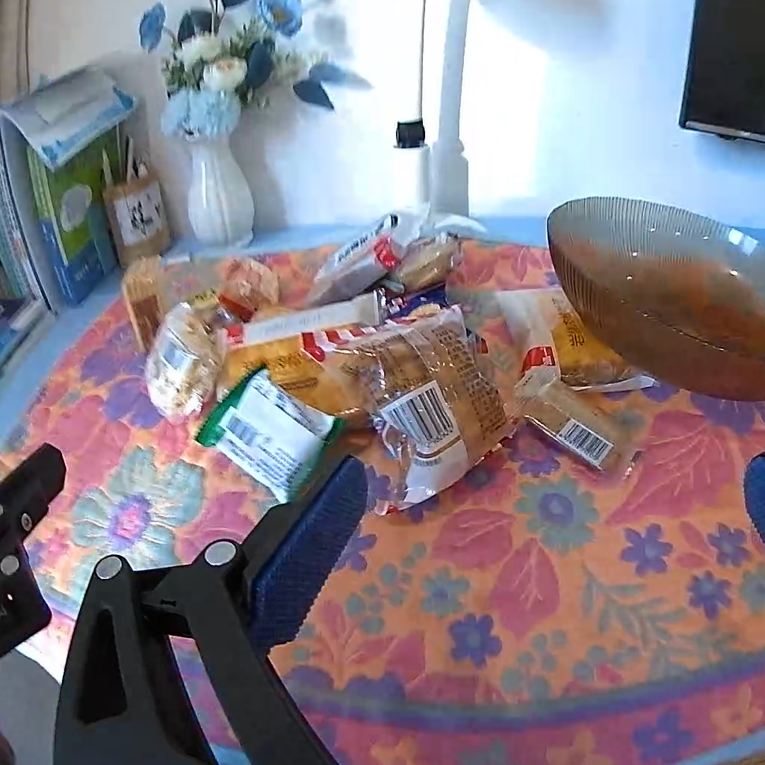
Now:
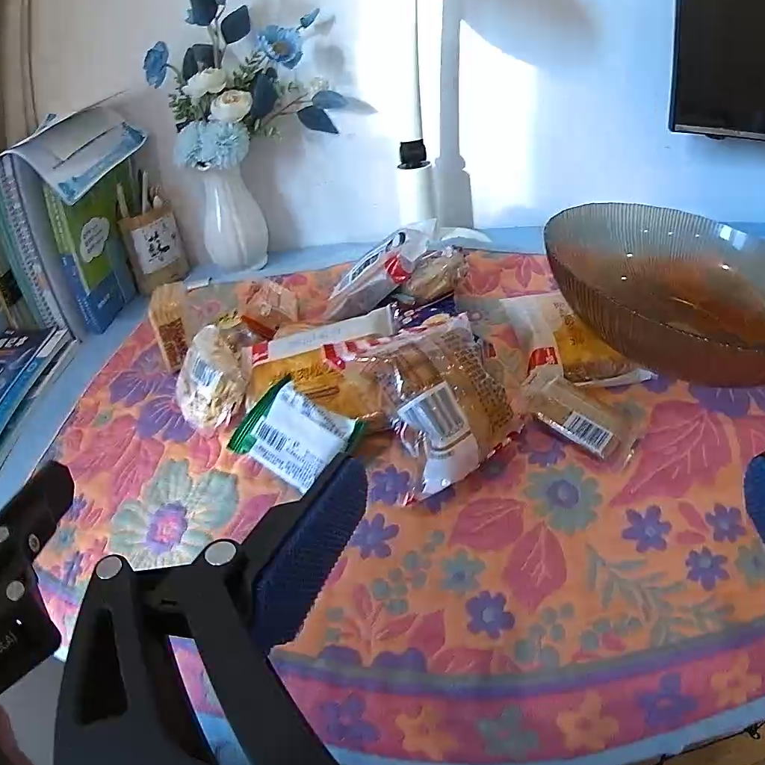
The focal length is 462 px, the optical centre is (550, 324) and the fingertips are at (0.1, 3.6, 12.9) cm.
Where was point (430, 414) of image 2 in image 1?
[417, 416]
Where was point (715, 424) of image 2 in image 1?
[718, 439]
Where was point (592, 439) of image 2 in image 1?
[590, 450]
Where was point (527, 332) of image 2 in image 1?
[522, 328]
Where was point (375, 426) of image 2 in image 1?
[354, 424]
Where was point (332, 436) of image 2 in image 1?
[307, 433]
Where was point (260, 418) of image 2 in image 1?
[230, 409]
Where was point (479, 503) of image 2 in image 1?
[465, 514]
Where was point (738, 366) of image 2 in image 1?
[744, 377]
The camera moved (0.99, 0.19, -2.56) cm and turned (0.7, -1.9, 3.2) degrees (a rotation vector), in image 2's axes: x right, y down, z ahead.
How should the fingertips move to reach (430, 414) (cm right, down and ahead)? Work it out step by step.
Same point in image 1: (417, 416)
Lens distortion: small
With the camera's turn undone = (417, 416) rotated by (-0.7, 1.9, -3.2) degrees = (439, 428)
Disparity in y = 428 - 414 = 14 px
Pixels from centre = 428 - 324 = 104 px
Depth = (focal length * move down - pixels from centre * move ahead) / disparity = (462 * 0.19 - 104 * (-2.56)) / 14 = (87.78 - (-266.24)) / 14 = 354.02 / 14 = 25.3 cm
Right of the camera: about -6.8 cm
Down from the camera: about 5.1 cm
From the fingertips = (right, down, depth) - fingertips = (-6.8, 5.1, 25.3) - (0.1, 3.6, 12.9) = (-6.9, 1.5, 12.4) cm
Between the fingers? no
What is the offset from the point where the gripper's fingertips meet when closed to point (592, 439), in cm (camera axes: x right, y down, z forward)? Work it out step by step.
Same point in image 1: (590, 450)
Lens distortion: small
With the camera's turn undone = (590, 450) rotated by (-0.7, 1.9, -3.2) degrees = (613, 454)
Disparity in x = 613 - 592 = 21 px
Pixels from centre = 613 - 550 = 63 px
Depth = (focal length * move right - pixels from centre * move ahead) / disparity = (462 * 0.99 - 63 * (-2.56)) / 21 = (457.38 - (-161.28)) / 21 = 618.66 / 21 = 29.5 cm
Right of the camera: about 2.8 cm
Down from the camera: about 7.5 cm
From the fingertips = (right, down, depth) - fingertips = (2.8, 7.5, 29.5) - (0.1, 3.6, 12.9) = (2.7, 3.9, 16.6) cm
Between the fingers? no
